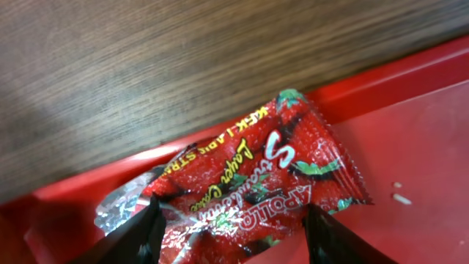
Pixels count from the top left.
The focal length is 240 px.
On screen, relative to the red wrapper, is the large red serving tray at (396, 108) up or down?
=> up
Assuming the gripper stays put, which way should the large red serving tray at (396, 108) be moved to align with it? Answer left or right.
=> left
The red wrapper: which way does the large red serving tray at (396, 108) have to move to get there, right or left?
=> left
